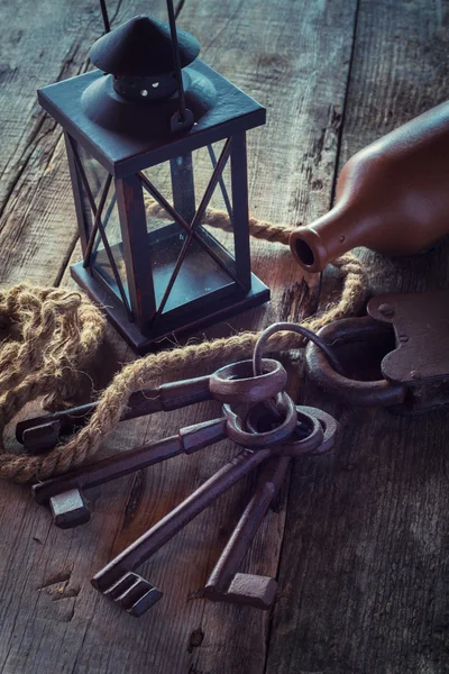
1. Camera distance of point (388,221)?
Point (388,221) sits about 33.1 inches away.
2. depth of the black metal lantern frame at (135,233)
The black metal lantern frame at (135,233) sits about 30.5 inches away.
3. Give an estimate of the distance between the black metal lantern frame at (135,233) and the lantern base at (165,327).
approx 3.1 inches
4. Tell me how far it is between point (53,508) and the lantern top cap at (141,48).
Around 10.1 inches, point to point.
